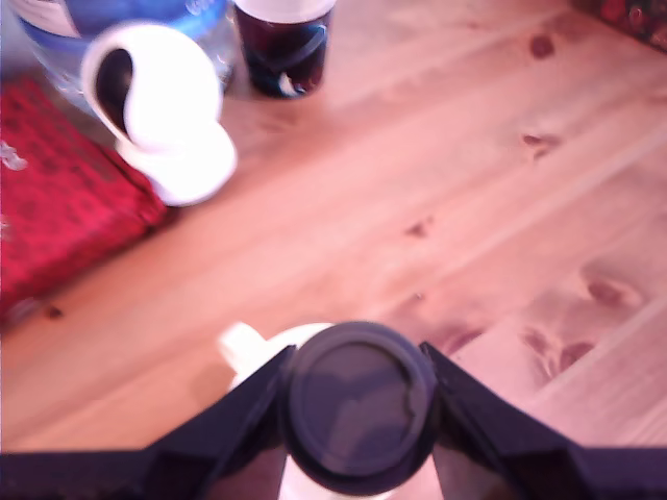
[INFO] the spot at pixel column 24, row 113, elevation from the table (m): 0.049
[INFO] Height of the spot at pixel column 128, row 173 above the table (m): 0.038
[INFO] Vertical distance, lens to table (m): 0.283
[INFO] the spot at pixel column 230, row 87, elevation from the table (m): 0.000
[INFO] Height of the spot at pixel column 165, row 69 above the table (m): 0.096
